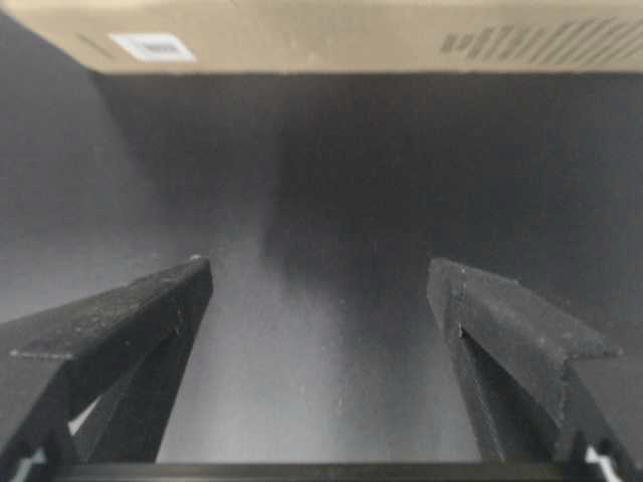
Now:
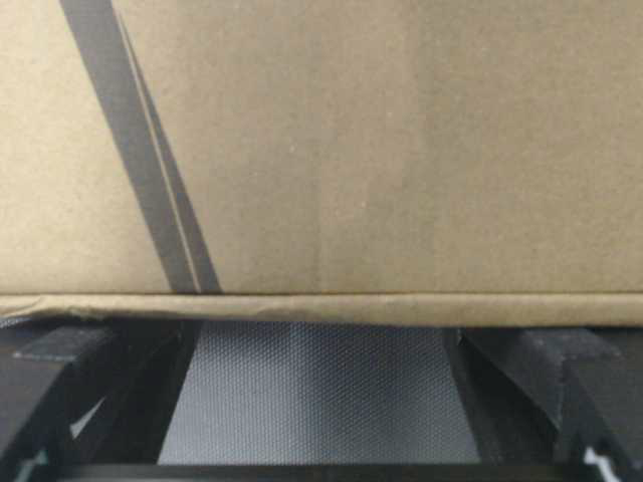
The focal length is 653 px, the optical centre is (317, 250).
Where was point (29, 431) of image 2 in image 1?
on the gripper
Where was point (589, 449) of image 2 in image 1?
on the gripper
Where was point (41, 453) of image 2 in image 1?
on the gripper
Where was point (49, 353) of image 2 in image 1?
on the gripper
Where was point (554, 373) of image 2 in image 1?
on the gripper
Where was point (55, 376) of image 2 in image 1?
on the gripper
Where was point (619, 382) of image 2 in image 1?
on the gripper
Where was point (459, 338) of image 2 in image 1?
on the gripper
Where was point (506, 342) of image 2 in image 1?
on the gripper
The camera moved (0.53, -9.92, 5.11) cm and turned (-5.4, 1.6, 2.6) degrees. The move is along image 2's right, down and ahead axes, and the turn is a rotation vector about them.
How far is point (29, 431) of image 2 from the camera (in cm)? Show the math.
Same point in image 1: it moves with the camera, so can't triangulate
Estimated depth ~ 7.8 cm
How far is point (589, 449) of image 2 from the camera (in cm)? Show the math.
Same point in image 1: it moves with the camera, so can't triangulate
Estimated depth ~ 8.1 cm
